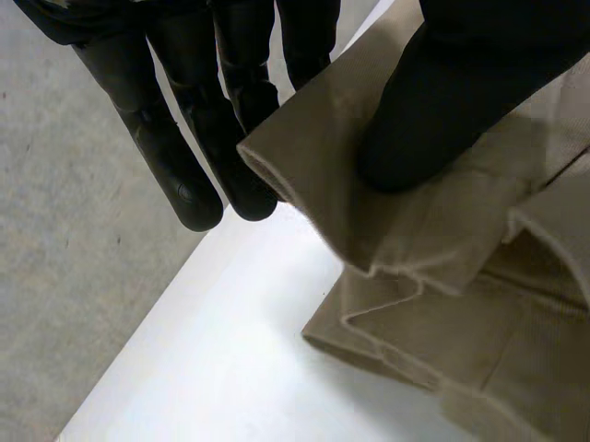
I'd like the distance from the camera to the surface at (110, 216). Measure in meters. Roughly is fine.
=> Around 0.52 meters
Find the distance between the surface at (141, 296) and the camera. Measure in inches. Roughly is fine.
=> Around 22 inches
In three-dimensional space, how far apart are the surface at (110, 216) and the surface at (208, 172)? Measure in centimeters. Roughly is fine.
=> Around 16 centimeters
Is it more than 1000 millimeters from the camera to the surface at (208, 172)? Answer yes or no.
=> No
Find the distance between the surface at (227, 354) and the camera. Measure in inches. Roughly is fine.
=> Around 12 inches
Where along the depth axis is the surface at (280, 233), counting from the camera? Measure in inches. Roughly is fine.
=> Around 14 inches
